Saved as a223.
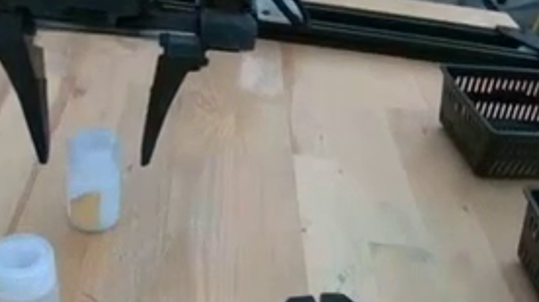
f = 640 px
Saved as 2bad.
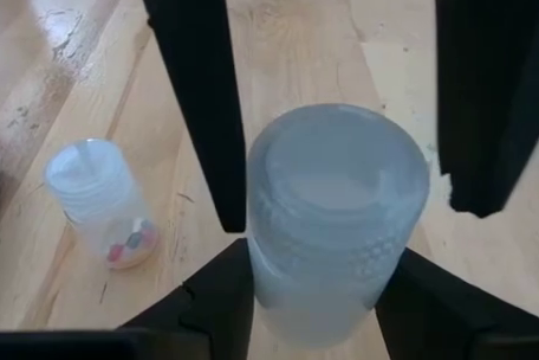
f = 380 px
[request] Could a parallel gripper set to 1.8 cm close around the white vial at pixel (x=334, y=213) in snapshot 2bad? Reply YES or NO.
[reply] NO
